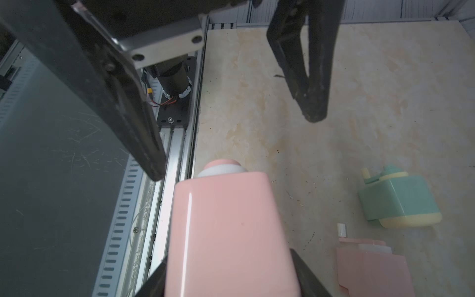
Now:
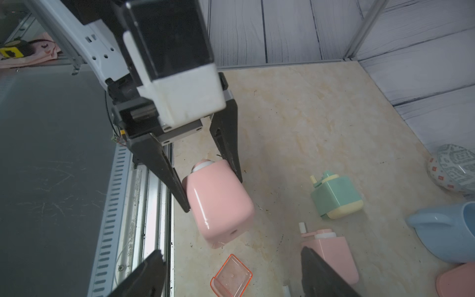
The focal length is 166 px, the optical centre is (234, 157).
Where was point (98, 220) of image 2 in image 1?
[119, 178]
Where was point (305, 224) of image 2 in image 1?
[345, 226]
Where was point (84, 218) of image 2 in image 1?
[107, 174]
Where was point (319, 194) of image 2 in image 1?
[371, 193]
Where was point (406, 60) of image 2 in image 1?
out of view
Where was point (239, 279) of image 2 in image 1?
hidden
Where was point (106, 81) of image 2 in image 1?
moved
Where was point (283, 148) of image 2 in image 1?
[329, 129]
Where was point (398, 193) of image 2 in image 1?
out of view
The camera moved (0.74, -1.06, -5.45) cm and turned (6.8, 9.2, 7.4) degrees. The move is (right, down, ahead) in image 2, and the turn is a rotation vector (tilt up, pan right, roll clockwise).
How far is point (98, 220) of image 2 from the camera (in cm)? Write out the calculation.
In image 1: (119, 178)
Lens distortion: small, but non-square pixels can throw off triangulation
Depth by eye ≈ 33.8 cm
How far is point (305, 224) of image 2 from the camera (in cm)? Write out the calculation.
In image 1: (345, 226)
Lens distortion: small, but non-square pixels can throw off triangulation
Depth by eye ≈ 35.8 cm
